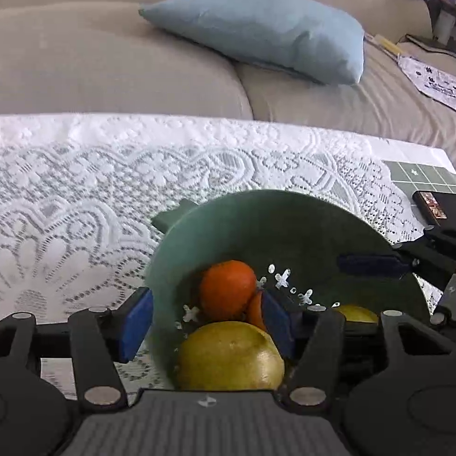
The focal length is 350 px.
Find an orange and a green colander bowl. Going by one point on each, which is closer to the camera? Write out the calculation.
Orange: pixel (228, 288), depth ~ 24.5 cm
Green colander bowl: pixel (280, 222), depth ~ 27.5 cm
Depths: 24.5 < 27.5
Closer to the camera: orange
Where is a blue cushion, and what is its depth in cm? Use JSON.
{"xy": [266, 30], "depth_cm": 58.1}
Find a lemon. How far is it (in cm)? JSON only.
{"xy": [228, 356], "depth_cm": 19.1}
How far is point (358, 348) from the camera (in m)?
0.09
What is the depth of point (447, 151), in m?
0.64
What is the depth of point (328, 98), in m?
0.61
